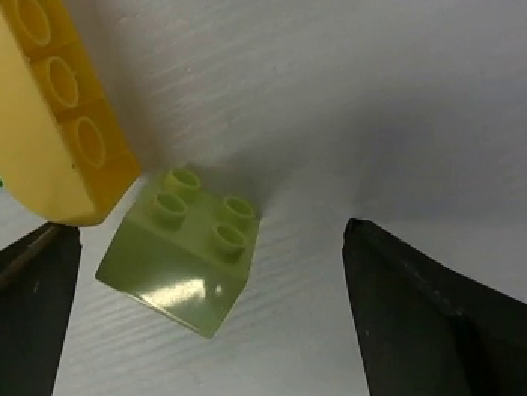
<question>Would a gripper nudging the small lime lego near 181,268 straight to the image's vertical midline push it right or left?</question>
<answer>Right</answer>
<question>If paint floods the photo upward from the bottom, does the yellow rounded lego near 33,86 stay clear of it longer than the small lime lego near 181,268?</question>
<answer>Yes</answer>
